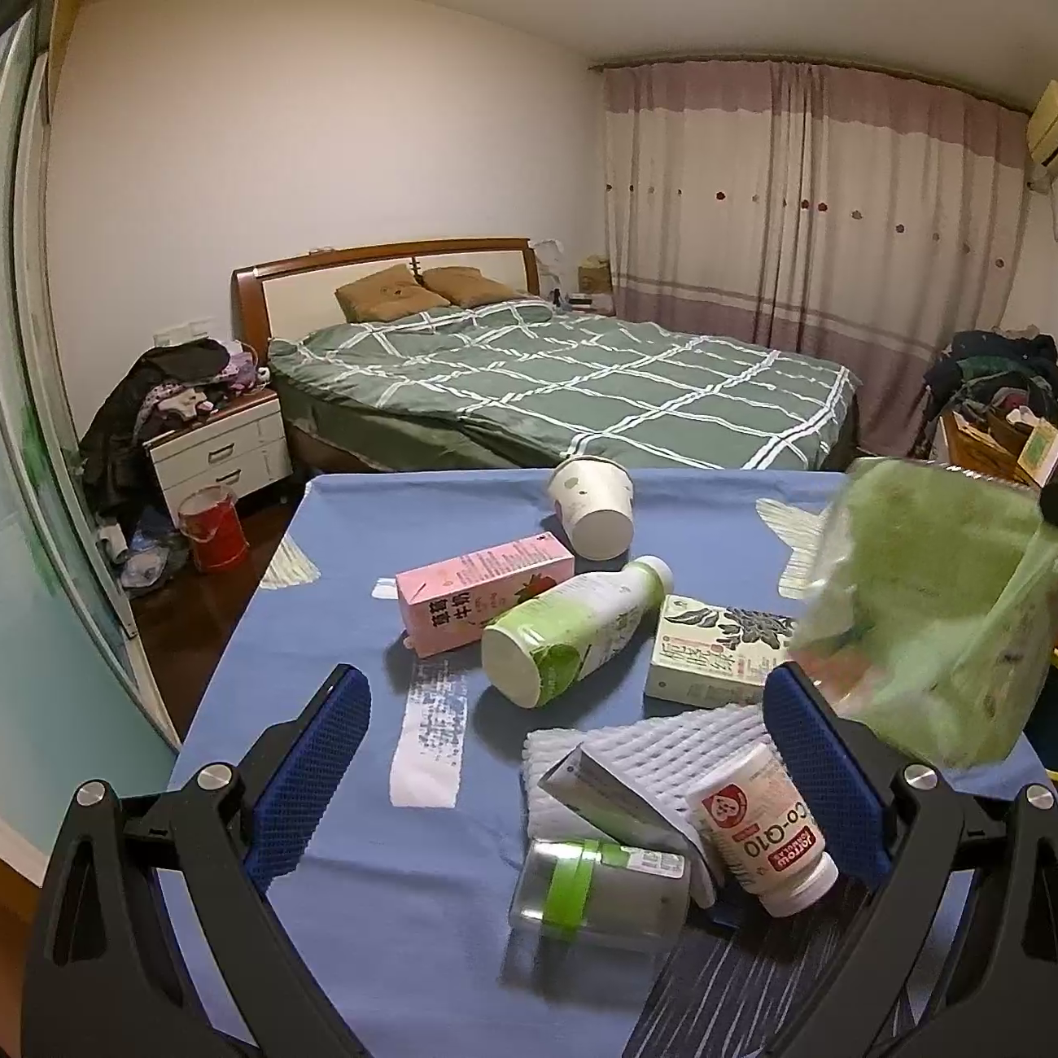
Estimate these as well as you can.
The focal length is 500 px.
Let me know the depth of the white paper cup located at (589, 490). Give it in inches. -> Approx. 17.2 inches.
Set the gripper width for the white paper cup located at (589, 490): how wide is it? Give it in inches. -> Approx. 2.6 inches.
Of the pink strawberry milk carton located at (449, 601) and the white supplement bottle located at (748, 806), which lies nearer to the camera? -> The white supplement bottle.
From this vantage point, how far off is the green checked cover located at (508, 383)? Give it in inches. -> Approx. 58.8 inches.
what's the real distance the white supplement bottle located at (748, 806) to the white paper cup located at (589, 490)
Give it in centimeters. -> Approx. 30.1 centimeters.
